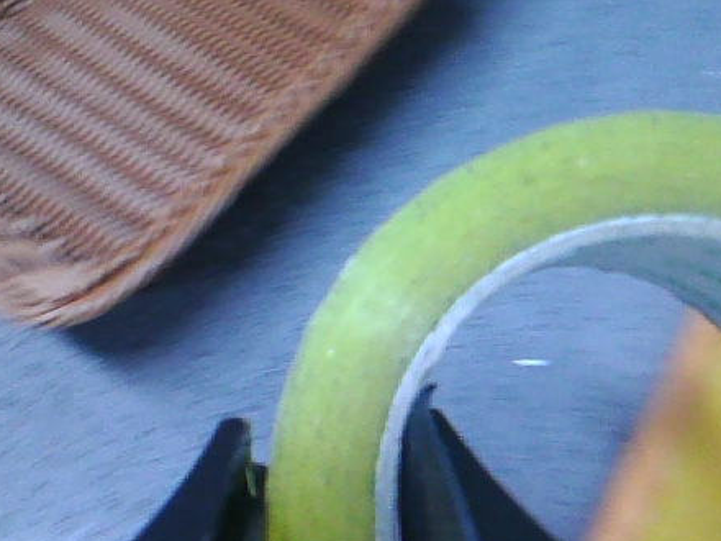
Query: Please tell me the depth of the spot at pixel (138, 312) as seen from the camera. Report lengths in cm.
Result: It's about 35.6 centimeters away.
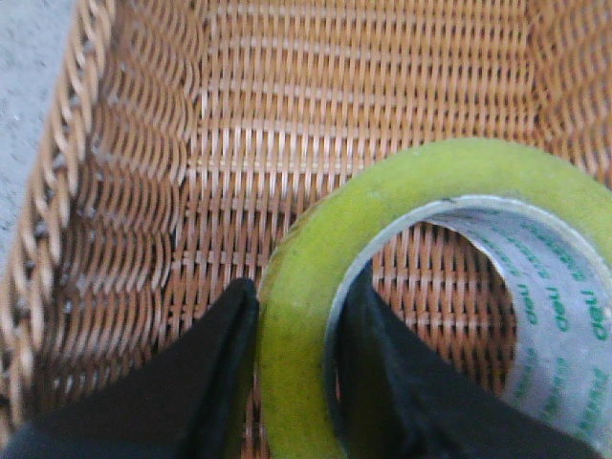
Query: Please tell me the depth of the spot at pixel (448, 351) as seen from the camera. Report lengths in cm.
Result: It's about 19.6 centimeters away.
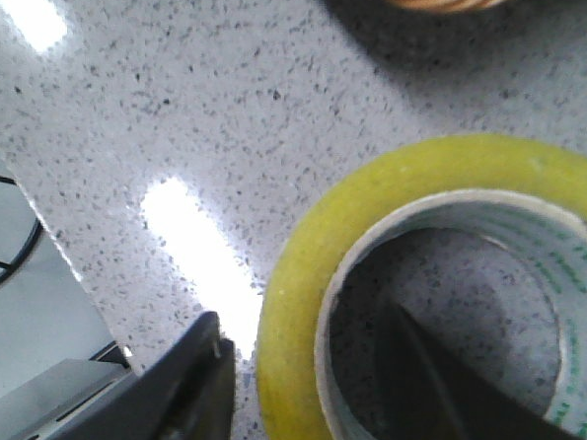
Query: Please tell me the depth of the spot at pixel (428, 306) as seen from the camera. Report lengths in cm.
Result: It's about 16.3 centimeters away.
